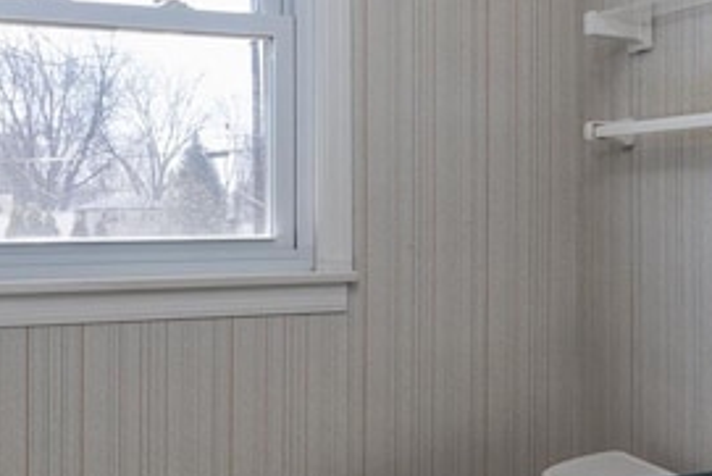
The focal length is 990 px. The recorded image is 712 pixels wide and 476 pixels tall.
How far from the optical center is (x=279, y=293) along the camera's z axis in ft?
6.69

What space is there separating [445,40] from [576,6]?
351 millimetres

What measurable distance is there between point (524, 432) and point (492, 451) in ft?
0.29

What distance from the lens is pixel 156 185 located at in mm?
2031

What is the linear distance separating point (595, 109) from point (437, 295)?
0.55m

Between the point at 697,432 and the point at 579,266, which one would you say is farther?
the point at 579,266

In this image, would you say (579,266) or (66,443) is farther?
(579,266)

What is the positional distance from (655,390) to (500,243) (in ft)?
1.54

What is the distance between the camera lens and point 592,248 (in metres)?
2.23

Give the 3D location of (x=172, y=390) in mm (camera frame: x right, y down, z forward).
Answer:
(-353, 296, 1975)

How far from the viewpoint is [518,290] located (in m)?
2.24

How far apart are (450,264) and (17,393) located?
0.91 metres

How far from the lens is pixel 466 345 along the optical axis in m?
2.20

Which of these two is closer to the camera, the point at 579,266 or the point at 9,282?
the point at 9,282

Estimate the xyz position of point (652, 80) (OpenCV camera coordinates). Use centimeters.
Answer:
(61, -33, 199)

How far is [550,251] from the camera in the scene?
2263 mm

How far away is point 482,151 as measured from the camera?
86.5 inches

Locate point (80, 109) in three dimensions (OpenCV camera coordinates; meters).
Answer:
(-0.53, -0.25, 1.98)

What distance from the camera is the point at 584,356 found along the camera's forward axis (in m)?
2.29

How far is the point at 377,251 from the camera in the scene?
2118 millimetres

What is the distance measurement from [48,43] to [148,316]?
0.56 m
